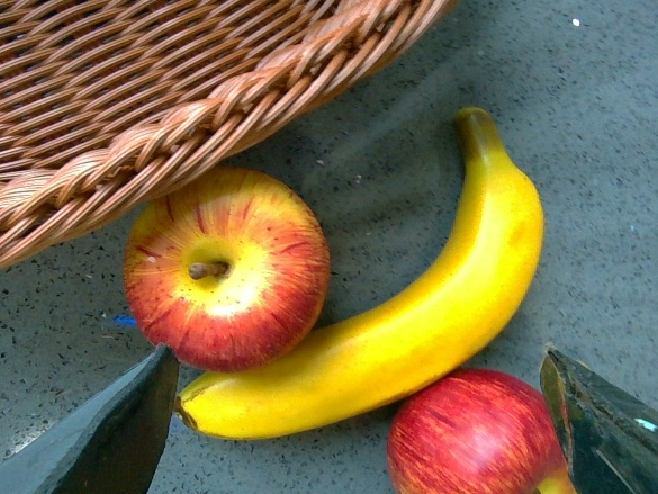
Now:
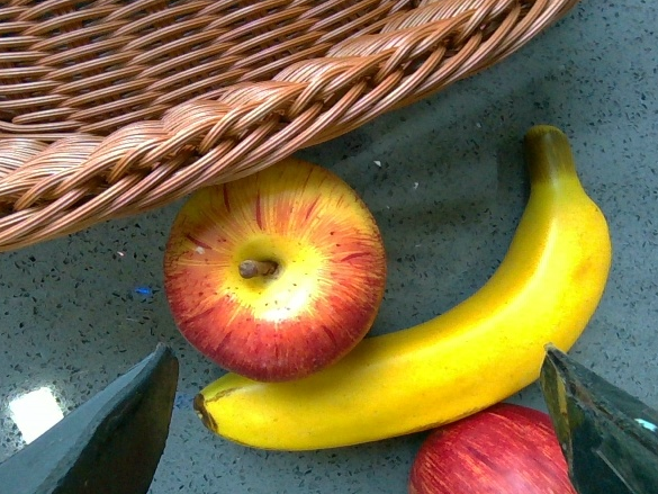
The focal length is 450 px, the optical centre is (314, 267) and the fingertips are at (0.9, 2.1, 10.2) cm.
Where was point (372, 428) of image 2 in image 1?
[341, 406]
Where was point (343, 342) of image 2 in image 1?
[293, 326]
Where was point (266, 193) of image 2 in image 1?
[204, 200]
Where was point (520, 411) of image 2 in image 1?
[476, 372]
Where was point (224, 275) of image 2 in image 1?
[176, 279]
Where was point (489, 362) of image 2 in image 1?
[441, 331]
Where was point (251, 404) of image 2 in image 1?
[224, 398]
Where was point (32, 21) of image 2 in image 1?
out of view
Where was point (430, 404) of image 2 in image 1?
[391, 377]
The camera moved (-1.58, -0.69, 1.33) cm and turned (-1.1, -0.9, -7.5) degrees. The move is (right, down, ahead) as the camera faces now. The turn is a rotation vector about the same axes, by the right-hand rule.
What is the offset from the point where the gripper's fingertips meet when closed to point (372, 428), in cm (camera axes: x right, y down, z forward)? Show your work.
Same point in image 1: (341, 406)
Lens distortion: small
Without the rotation = (341, 406) rotated by (1.1, 0.9, 7.5) degrees = (330, 399)
Parallax in x = 330 - 372 = -42 px
Pixels from centre = 330 - 314 = 16 px
Depth = (focal length * move right - pixels from centre * move ahead) / parallax = (450 * (-1.58) - 16 * 1.33) / (-42) = (-711 - 21.28) / (-42) = -732.28 / (-42) = 17.4 cm
Right of the camera = (x - centre x) * depth / focal length = (372 - 314) * 17.4 / 450 = 2.2 cm
Down from the camera = (y - centre y) * depth / focal length = (428 - 267) * 17.4 / 450 = 6.2 cm
Offset = (right, down, depth) - fingertips = (2.2, 6.2, 17.4) - (0.9, 2.1, 10.2) = (1.3, 4.1, 7.2) cm
Would closing now pinch that exact spot? no
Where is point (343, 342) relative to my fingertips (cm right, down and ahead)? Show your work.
Same point in image 1: (293, 326)
Lens distortion: small
Without the rotation = (293, 326) rotated by (1.1, 0.9, 7.5) degrees = (293, 314)
Parallax in x = 293 - 343 = -50 px
Pixels from centre = 293 - 314 = -21 px
Depth = (focal length * move right - pixels from centre * move ahead) / parallax = (450 * (-1.58) - (-21) * 1.33) / (-50) = (-711 - (-27.93)) / (-50) = -683.07 / (-50) = 13.7 cm
Right of the camera = (x - centre x) * depth / focal length = (343 - 314) * 13.7 / 450 = 0.9 cm
Down from the camera = (y - centre y) * depth / focal length = (342 - 267) * 13.7 / 450 = 2.3 cm
Offset = (right, down, depth) - fingertips = (0.9, 2.3, 13.7) - (0.9, 2.1, 10.2) = (0.0, 0.2, 3.5) cm
Would closing now pinch that exact spot? no
